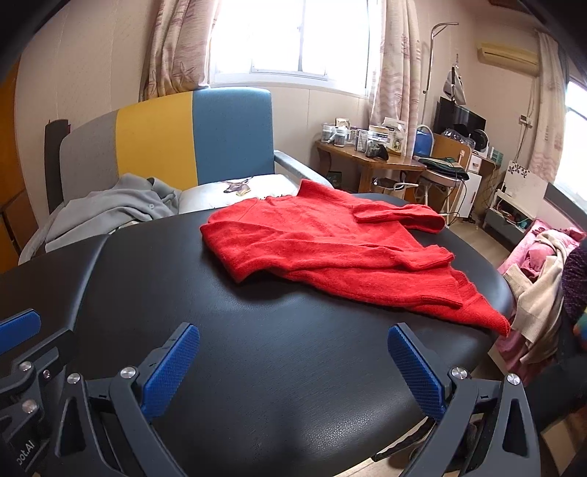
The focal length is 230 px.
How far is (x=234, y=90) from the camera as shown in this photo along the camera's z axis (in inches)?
32.66

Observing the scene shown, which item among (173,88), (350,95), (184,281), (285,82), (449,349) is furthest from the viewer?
(350,95)

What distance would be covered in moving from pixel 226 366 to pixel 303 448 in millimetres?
123

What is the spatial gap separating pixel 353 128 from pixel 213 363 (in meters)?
1.537

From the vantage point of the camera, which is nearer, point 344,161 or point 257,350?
point 257,350

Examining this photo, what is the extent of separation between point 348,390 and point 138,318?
0.954ft

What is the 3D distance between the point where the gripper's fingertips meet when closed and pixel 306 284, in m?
0.208

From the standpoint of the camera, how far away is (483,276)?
0.362 meters

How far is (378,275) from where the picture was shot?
0.322 meters

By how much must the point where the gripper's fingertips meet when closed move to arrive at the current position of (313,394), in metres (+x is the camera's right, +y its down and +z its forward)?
(0.020, 0.108, 0.075)

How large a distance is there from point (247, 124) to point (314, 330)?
0.983m

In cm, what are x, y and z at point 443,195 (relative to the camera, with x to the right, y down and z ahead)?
(127.6, -51.8, 155.9)

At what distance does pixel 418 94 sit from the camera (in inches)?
42.21

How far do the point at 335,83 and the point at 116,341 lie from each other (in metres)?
1.705

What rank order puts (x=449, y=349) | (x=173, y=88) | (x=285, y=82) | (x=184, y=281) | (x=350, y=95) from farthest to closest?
(x=350, y=95) > (x=285, y=82) > (x=173, y=88) > (x=184, y=281) > (x=449, y=349)

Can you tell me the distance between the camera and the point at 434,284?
300mm

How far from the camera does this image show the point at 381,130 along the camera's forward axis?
3.835ft

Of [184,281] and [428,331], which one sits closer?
[428,331]

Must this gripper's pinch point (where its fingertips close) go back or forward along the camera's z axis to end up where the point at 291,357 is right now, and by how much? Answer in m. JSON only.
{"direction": "forward", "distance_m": 0.110}

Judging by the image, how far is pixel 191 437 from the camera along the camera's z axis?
0.494ft

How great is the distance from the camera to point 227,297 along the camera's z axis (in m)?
0.307

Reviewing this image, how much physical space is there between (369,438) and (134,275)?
41.8cm

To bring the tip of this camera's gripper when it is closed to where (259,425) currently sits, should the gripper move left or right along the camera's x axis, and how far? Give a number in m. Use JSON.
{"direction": "left", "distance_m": 0.034}

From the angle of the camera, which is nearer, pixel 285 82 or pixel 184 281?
pixel 184 281

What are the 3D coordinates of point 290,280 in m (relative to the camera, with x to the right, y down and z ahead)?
(-0.005, 0.038, 0.341)

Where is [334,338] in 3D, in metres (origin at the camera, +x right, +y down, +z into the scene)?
(0.050, 0.101, 0.263)

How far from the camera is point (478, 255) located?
42.9 cm
